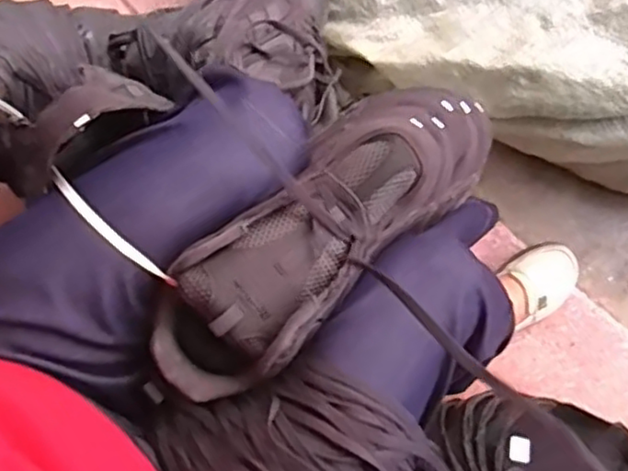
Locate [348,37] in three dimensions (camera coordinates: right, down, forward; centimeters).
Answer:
(4.0, -23.1, 77.7)

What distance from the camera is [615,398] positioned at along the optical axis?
0.92m

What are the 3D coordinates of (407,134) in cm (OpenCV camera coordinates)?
(6.6, -7.0, 46.6)

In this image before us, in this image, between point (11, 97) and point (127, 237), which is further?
point (11, 97)

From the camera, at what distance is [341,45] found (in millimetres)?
780

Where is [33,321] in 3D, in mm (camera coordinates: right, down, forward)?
(-181, 56, 433)

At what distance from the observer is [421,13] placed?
775 mm

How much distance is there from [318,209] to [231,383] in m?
0.14

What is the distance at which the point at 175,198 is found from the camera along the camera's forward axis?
0.45 m

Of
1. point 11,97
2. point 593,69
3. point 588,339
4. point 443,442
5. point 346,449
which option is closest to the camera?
point 346,449

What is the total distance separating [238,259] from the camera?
437mm

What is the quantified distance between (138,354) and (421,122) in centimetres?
26.6

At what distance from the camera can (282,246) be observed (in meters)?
0.44

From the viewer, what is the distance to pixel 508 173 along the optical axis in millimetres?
954

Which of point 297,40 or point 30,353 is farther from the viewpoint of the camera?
point 297,40

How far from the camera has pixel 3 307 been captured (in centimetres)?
42.8

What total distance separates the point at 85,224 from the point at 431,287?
0.24 metres

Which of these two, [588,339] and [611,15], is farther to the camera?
[588,339]

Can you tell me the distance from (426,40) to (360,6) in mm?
90

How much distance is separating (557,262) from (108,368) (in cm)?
63.5

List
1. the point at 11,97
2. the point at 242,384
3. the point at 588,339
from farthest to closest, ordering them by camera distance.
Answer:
the point at 588,339, the point at 11,97, the point at 242,384

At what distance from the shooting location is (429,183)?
0.48 m

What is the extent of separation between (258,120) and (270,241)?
0.288 feet
